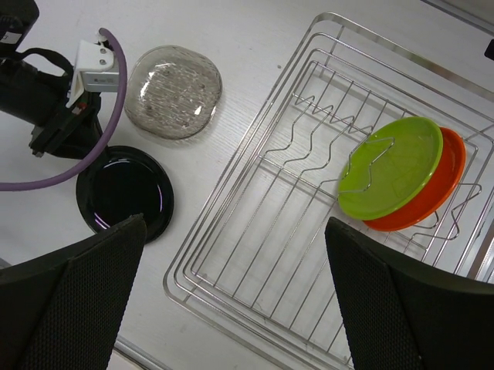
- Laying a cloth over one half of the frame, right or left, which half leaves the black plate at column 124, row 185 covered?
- left
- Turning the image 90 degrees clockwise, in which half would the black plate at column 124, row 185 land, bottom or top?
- top
